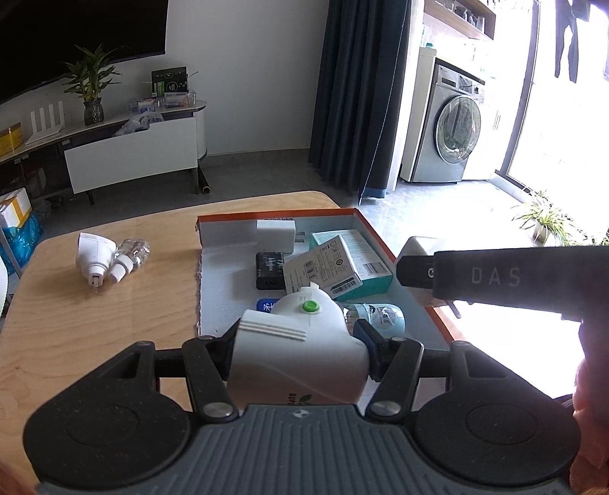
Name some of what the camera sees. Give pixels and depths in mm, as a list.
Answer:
- orange-rimmed box (273, 218): 382 mm

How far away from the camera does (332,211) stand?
1.304 ft

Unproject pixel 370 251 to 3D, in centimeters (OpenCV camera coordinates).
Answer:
(8.3, -1.9, 35.7)

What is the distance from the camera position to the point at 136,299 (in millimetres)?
293

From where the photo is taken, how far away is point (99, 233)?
39.0 cm

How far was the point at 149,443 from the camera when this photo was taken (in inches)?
1.79

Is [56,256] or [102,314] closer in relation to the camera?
[102,314]

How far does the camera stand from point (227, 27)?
110.3cm

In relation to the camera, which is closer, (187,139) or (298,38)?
(187,139)

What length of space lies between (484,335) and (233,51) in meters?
1.803

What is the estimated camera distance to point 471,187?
197.9 centimetres

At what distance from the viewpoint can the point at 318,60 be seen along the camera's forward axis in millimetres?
1432

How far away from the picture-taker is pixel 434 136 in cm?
156.8

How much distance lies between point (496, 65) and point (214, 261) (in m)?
2.717

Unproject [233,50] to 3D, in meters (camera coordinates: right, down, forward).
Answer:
(-0.385, -1.180, 1.212)

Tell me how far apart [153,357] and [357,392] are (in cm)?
7.9

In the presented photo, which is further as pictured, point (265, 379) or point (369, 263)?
point (369, 263)

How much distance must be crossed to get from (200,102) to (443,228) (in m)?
1.371
